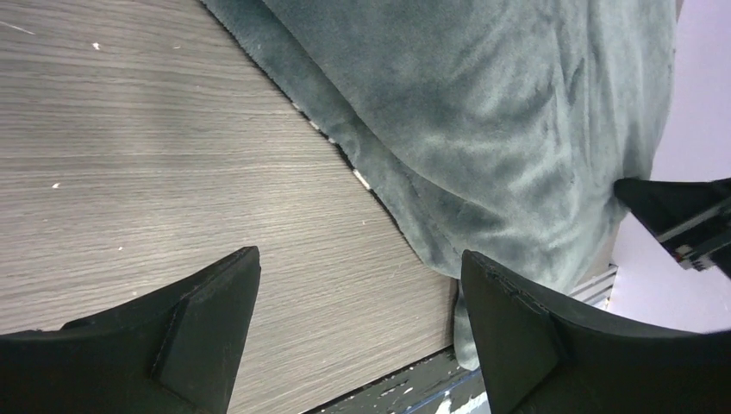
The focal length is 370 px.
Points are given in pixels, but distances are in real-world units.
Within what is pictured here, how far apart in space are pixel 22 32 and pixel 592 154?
40.6 centimetres

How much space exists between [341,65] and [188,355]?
17.7cm

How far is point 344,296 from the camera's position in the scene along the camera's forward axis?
325 mm

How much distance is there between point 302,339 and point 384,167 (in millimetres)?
158

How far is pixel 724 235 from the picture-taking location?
329 millimetres

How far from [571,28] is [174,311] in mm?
298

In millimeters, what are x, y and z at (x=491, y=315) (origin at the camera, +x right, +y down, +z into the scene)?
(38, 32, 111)

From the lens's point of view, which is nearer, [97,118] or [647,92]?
[97,118]

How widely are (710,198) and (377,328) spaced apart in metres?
0.325

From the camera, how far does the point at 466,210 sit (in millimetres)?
304

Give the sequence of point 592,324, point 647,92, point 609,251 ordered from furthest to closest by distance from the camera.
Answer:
point 609,251 > point 647,92 > point 592,324

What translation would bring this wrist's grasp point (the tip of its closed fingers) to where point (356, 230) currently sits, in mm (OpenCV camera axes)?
(-5, 0, 164)

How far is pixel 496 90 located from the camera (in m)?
0.245

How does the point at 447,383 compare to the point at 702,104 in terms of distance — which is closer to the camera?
the point at 447,383

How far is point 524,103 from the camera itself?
0.259 m

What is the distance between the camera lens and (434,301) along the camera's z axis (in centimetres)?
40.8

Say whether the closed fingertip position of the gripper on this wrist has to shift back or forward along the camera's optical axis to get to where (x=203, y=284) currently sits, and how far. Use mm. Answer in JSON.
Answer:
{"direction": "back", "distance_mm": 50}

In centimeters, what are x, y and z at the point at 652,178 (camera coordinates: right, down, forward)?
(54.2, -5.8, 69.5)

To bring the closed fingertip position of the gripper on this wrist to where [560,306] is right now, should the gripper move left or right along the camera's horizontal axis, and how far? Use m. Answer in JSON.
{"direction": "right", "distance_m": 0.047}

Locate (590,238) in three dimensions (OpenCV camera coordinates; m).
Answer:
(0.223, 0.028, 0.365)

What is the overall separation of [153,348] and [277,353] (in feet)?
0.790

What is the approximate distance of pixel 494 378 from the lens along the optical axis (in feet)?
0.360

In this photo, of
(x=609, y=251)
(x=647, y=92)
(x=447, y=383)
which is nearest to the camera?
(x=647, y=92)

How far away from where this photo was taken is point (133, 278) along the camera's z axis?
0.219 m

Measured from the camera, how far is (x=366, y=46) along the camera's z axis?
0.691 feet

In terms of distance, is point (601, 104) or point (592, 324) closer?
point (592, 324)

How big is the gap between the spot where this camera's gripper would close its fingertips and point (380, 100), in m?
0.119
